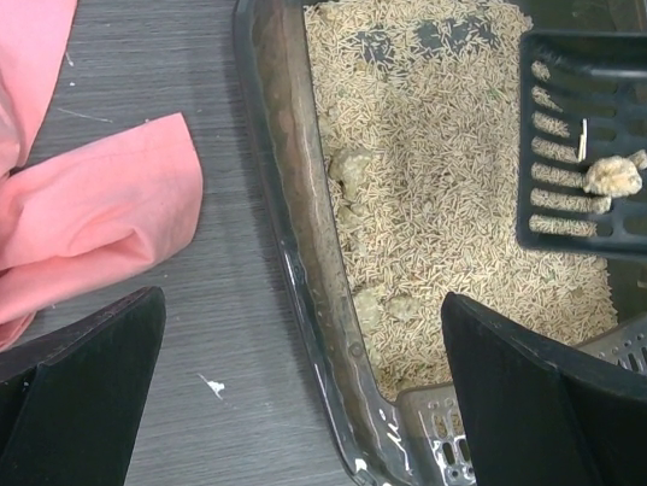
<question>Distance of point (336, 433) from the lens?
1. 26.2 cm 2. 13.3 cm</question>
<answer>1</answer>
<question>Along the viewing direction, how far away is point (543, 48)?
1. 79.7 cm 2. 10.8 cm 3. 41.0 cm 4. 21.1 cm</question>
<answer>4</answer>
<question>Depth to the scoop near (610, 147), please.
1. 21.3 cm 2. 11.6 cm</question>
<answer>1</answer>
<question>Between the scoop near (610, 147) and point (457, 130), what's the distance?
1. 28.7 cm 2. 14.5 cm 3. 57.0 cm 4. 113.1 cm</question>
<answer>2</answer>
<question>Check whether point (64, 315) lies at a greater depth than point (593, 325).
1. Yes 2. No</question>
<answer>2</answer>
